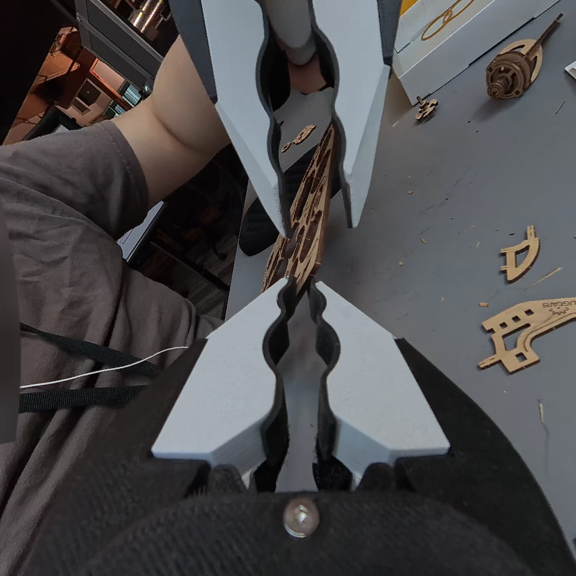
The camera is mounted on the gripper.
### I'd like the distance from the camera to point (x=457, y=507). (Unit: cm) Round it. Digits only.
5

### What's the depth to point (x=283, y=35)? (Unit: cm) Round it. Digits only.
16

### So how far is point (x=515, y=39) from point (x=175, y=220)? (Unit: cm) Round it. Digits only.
242

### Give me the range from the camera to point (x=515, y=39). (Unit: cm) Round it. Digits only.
27

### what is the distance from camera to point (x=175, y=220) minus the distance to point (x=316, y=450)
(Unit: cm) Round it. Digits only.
225

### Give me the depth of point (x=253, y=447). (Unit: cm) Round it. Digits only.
7

